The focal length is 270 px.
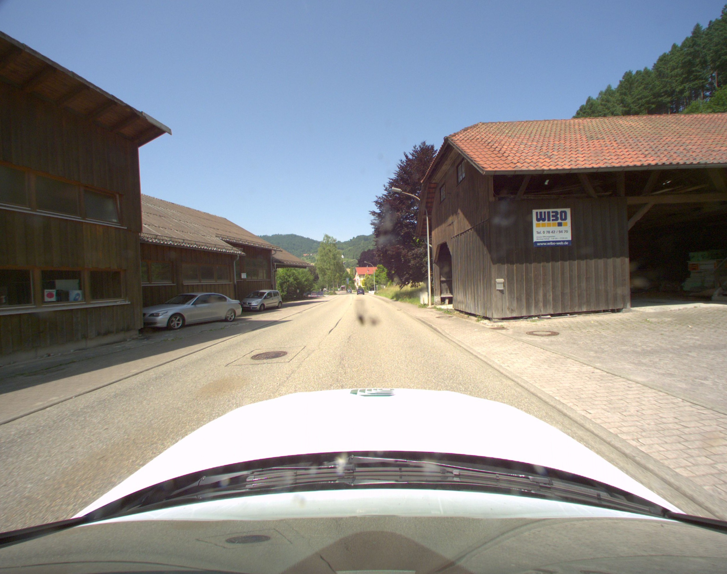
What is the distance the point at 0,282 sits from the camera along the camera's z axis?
9.28 m

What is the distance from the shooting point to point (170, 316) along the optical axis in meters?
10.5

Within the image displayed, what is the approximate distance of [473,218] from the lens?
34.9ft

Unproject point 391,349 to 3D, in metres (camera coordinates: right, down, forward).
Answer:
(0.55, 1.53, 6.63)

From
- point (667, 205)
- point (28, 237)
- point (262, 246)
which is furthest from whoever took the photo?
point (262, 246)

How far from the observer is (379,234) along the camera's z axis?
2608 centimetres

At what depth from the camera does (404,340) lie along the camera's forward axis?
25.2 ft

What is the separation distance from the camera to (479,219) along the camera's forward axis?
33.2 feet

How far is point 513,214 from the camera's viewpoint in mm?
9278

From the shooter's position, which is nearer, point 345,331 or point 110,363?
point 110,363

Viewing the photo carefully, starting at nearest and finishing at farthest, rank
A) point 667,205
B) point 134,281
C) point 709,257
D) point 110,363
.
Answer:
point 110,363 < point 134,281 < point 667,205 < point 709,257

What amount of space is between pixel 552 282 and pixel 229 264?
55.8ft

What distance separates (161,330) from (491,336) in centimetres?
1171

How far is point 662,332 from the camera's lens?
6.58 m

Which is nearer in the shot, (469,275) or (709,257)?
(469,275)

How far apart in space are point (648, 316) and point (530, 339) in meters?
4.96

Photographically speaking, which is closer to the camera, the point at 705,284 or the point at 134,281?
the point at 134,281

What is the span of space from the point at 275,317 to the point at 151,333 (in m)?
6.32

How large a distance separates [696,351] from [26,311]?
47.4 ft

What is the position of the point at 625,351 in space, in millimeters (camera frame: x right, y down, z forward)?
(4986, 1269, 5277)

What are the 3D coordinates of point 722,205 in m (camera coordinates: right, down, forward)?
(13.25, -2.97, 10.18)

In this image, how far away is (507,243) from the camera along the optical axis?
9317 millimetres

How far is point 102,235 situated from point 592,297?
52.2 ft
